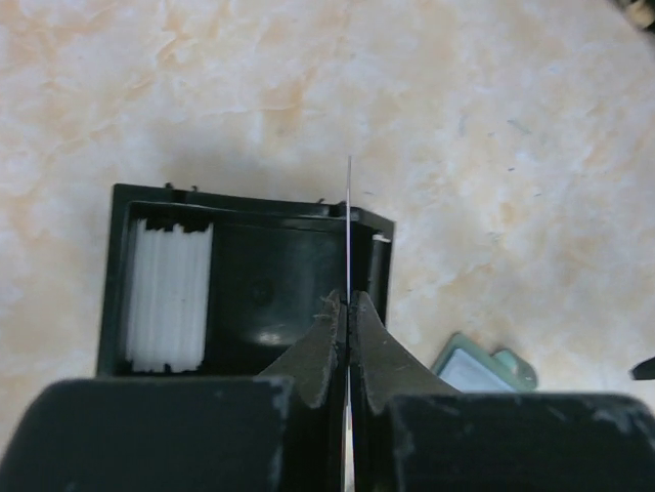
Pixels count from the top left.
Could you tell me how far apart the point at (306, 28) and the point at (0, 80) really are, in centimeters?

21.6

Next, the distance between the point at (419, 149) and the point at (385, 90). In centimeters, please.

5.5

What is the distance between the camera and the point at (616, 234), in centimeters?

39.7

